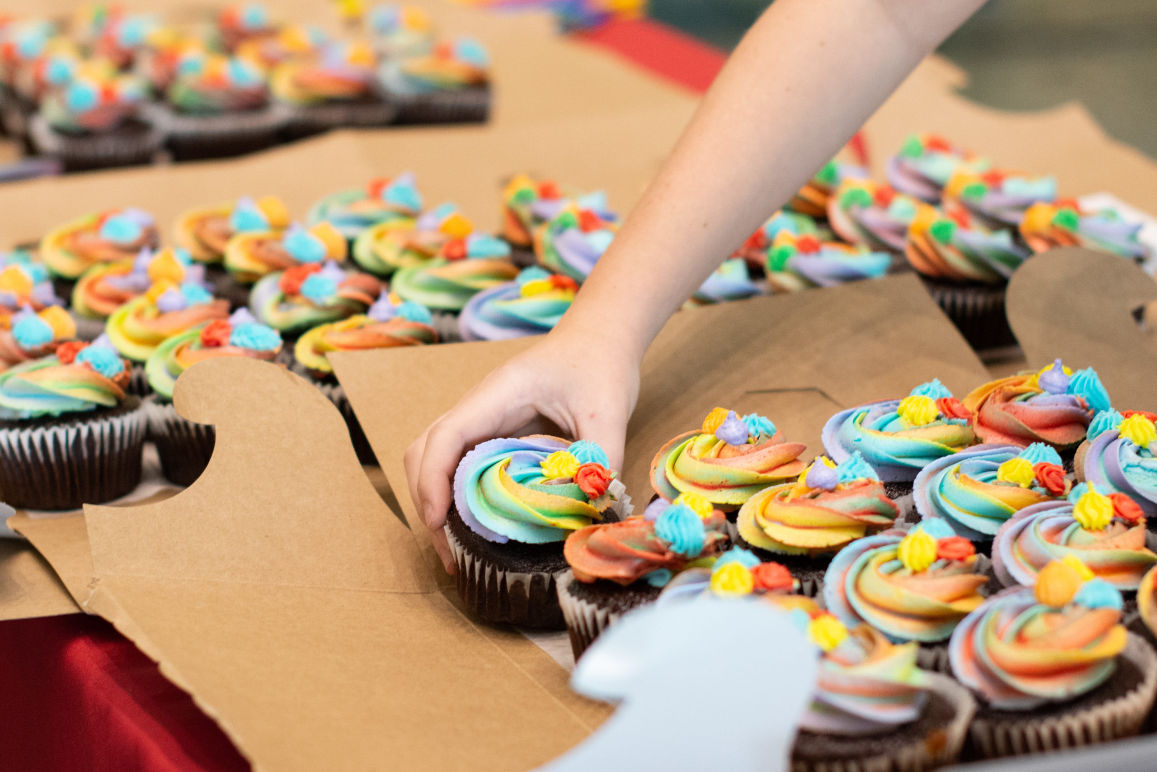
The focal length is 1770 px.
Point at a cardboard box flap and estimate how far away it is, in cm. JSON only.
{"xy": [697, 371], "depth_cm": 73.2}
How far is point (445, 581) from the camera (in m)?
0.656
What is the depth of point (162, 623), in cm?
58.6
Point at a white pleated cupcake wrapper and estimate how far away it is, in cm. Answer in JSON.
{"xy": [505, 590], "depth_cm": 62.5}
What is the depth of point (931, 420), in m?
0.656
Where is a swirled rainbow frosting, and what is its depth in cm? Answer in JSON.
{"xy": [1041, 639], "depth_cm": 53.4}
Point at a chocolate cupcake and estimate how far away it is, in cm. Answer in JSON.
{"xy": [524, 523], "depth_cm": 63.0}
